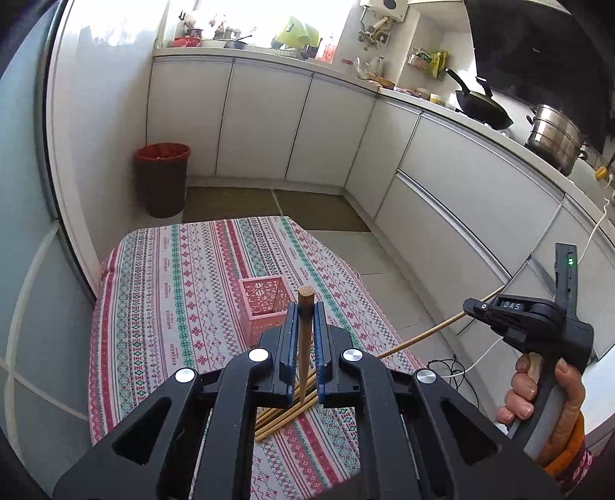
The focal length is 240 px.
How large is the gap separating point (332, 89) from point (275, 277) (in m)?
1.120

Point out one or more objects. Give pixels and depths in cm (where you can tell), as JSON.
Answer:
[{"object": "darker wooden chopstick", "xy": [306, 339]}, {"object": "patterned tablecloth", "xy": [173, 289], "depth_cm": 42.5}, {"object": "pink basket", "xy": [258, 308], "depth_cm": 42.0}]

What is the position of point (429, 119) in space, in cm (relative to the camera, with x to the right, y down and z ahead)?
(53.5, -57.7, 82.0)

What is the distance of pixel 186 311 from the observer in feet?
1.305

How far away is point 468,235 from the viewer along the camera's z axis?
0.722m

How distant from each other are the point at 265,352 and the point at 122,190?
1002 mm

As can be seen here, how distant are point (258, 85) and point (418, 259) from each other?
1106 millimetres

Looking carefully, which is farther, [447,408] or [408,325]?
[408,325]

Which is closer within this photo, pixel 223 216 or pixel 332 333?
pixel 332 333

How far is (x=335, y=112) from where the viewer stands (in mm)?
1142

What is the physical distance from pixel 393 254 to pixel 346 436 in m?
0.977

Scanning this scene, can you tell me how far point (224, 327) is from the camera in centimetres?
40.1

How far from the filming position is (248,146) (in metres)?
1.145

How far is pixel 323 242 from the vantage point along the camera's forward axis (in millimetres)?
1145

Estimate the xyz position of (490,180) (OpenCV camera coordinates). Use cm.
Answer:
(63.0, -24.4, 61.1)

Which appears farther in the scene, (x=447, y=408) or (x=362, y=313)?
(x=362, y=313)

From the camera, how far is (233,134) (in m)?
1.070

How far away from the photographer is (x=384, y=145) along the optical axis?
44.39 inches
